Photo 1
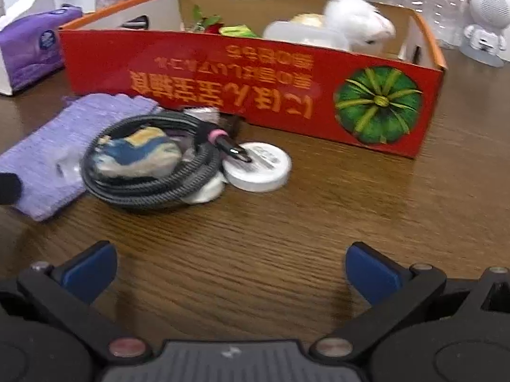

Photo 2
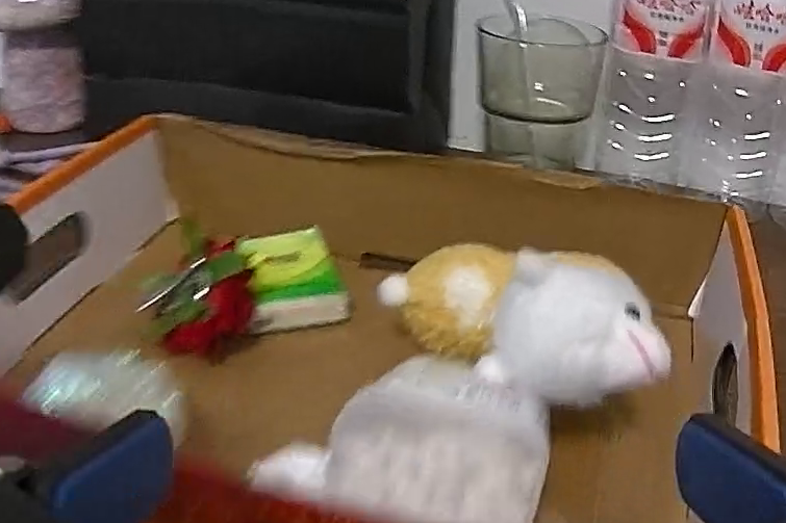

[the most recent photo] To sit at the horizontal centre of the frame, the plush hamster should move left.
